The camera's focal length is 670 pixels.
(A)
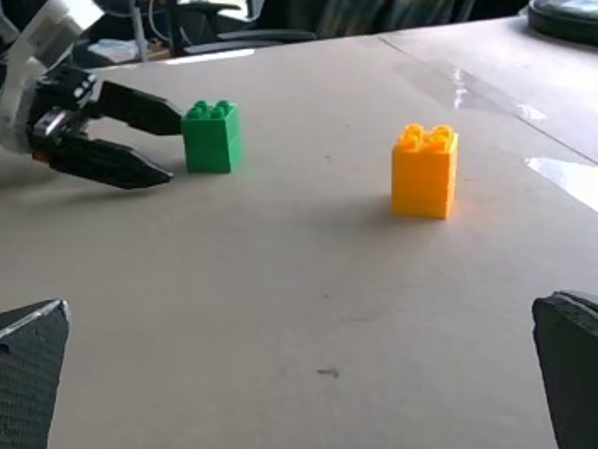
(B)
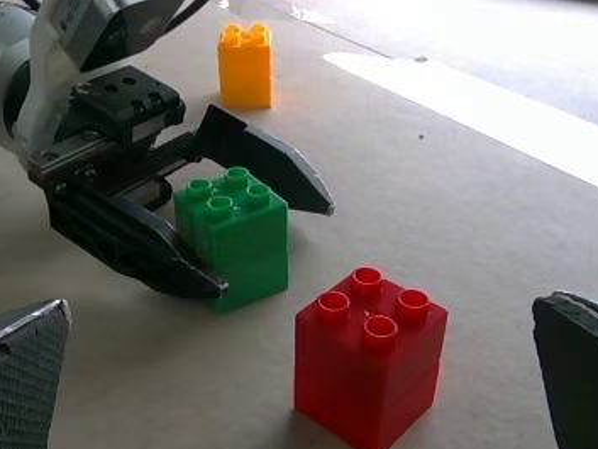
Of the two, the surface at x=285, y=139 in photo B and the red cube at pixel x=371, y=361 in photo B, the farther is the surface at x=285, y=139 in photo B.
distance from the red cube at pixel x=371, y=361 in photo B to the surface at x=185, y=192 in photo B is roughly 10.3 centimetres
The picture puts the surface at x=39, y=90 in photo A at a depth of 42.1 centimetres.
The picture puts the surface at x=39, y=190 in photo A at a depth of 44.4 centimetres.
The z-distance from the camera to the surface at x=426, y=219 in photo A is 36.9 centimetres.
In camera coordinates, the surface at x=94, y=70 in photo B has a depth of 25.9 centimetres.
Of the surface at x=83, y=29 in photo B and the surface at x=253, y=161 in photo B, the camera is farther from the surface at x=253, y=161 in photo B.
